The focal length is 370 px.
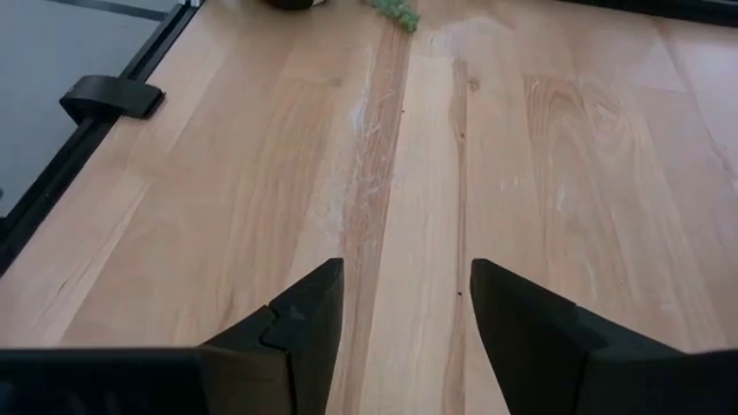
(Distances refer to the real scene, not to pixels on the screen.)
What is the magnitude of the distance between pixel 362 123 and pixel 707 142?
25.8 centimetres

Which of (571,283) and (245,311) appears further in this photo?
(571,283)

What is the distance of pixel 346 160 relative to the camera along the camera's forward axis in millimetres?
239

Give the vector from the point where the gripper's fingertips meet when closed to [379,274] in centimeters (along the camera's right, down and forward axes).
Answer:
(-0.6, 1.6, 9.0)

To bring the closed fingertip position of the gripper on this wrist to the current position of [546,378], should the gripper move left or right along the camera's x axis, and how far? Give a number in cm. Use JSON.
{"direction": "right", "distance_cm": 2.2}

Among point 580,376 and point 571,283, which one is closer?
point 580,376

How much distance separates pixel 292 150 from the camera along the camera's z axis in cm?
24.0

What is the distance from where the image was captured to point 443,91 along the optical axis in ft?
0.927

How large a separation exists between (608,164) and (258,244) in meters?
0.236

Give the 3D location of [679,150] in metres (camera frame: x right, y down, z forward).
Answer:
(0.225, -0.043, 0.269)

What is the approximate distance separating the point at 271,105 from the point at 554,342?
0.787ft

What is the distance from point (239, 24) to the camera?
1.009 ft

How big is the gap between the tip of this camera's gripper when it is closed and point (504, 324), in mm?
33

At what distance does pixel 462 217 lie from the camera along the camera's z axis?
22.3 cm

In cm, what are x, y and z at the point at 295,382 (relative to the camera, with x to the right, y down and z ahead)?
(-1.3, 2.9, 6.2)

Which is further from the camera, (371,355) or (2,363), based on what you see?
(371,355)

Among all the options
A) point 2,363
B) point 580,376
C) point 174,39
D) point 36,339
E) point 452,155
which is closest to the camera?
point 2,363

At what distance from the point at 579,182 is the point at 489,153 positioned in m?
0.061

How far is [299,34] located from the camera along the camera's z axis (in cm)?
30.6

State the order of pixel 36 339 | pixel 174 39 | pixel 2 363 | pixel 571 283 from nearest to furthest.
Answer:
pixel 2 363, pixel 36 339, pixel 571 283, pixel 174 39

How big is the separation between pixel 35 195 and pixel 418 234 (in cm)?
21.9

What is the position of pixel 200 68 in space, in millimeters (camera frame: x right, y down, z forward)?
(-127, -105, 275)

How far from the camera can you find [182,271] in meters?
0.192

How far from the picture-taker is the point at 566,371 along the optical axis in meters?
0.062

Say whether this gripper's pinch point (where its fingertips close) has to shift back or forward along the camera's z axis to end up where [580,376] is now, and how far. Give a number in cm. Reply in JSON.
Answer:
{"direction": "back", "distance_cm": 5.1}

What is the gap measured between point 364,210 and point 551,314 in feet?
0.513

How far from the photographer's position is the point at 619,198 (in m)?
0.240
